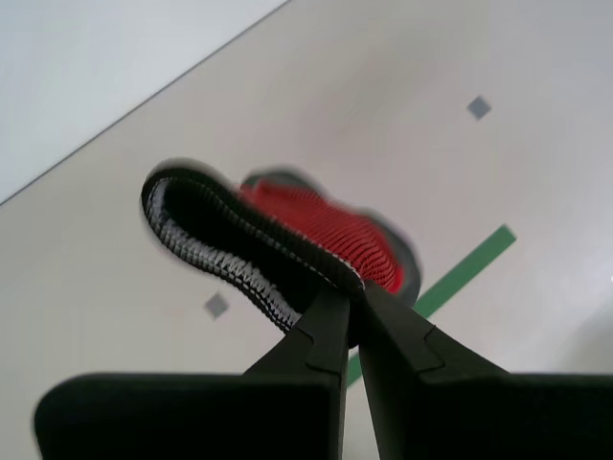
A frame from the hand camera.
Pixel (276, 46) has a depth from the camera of 52.2 cm.
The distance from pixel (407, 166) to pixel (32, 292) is 51.9 cm.
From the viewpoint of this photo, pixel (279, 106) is 50.7 cm away.
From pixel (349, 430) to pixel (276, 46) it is 50.6 cm.
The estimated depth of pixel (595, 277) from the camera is 43.5 cm.
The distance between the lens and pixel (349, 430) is 42.9 cm.
